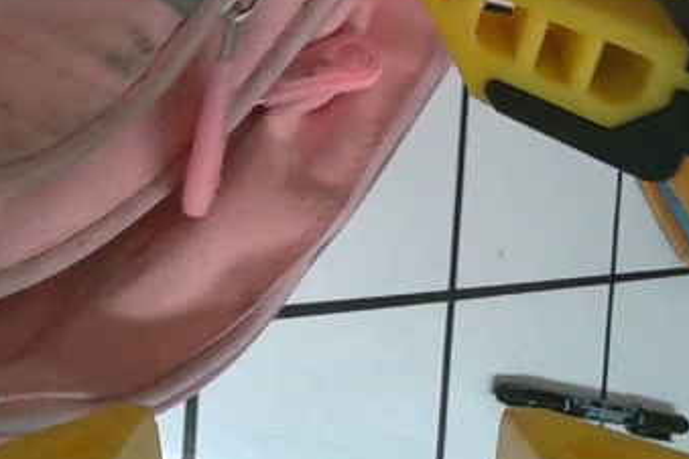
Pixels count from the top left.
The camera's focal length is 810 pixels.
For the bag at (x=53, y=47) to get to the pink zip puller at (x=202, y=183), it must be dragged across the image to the right.
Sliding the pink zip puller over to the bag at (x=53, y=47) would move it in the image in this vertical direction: up.
